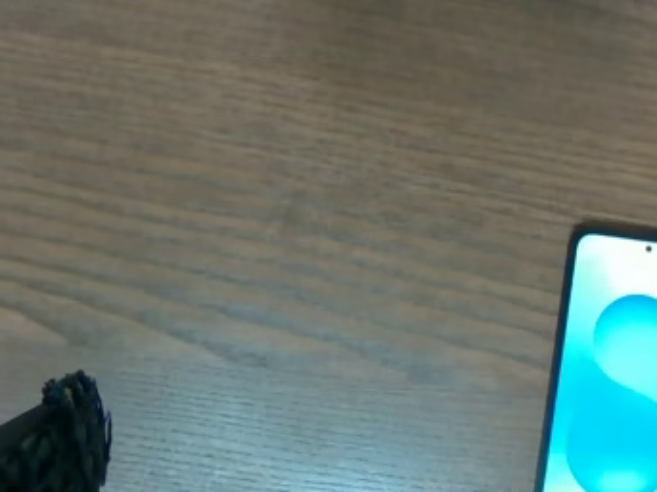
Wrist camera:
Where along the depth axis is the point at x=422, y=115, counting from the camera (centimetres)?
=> It's about 29.9 cm away.
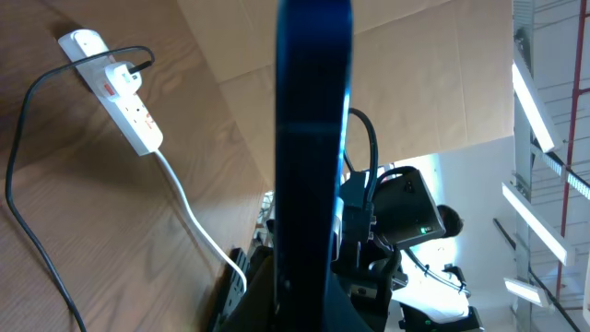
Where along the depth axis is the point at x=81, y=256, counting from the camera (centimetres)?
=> It's about 38.1 cm away.
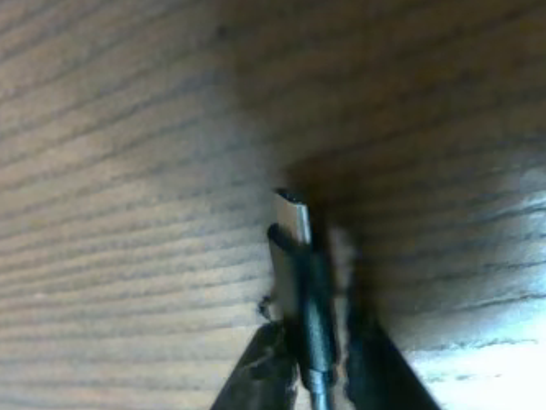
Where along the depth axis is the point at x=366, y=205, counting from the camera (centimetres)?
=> It's about 8.0 cm away.
